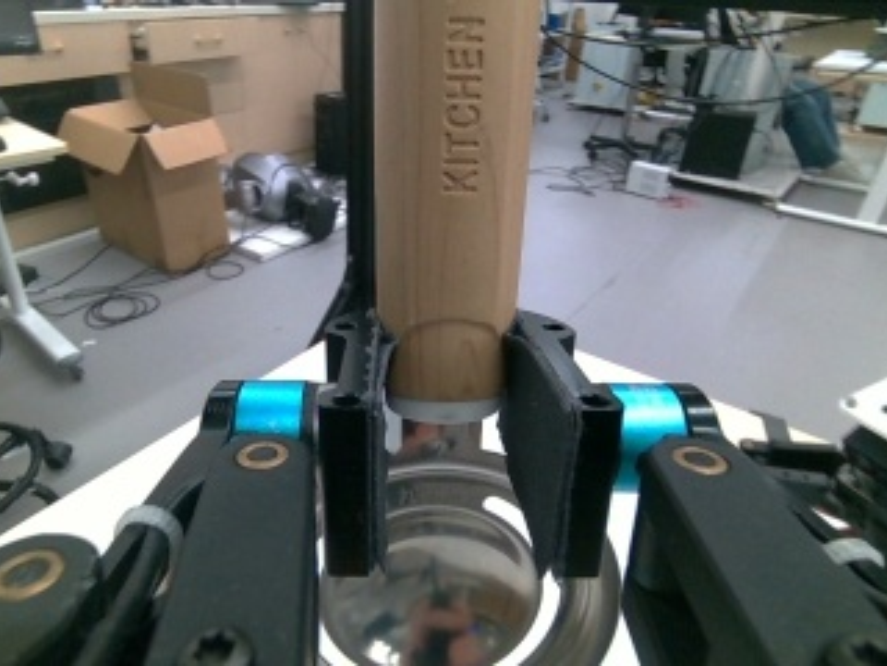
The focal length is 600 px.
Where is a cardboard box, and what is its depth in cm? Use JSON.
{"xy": [145, 142], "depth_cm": 199.3}
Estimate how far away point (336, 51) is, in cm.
334.8
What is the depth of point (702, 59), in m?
3.489
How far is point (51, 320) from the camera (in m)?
1.952
